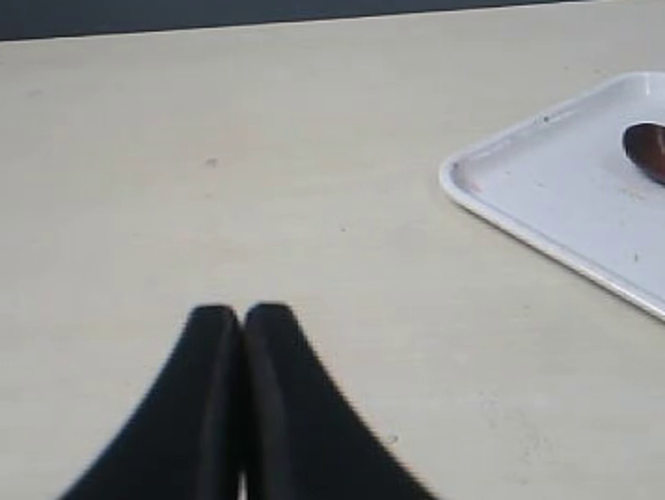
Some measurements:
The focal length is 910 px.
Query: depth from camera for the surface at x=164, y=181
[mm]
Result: 519 mm
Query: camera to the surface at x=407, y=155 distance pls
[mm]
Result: 535 mm
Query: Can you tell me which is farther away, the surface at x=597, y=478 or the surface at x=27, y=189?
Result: The surface at x=27, y=189
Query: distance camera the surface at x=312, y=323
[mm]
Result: 421 mm
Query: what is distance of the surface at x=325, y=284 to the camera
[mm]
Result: 444 mm
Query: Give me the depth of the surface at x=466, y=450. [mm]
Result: 365 mm
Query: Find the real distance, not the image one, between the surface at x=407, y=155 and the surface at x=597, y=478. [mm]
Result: 229 mm
